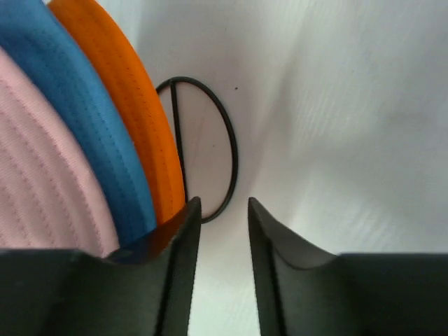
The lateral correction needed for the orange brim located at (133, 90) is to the left.
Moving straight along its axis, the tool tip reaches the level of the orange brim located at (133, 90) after 1.8 cm.
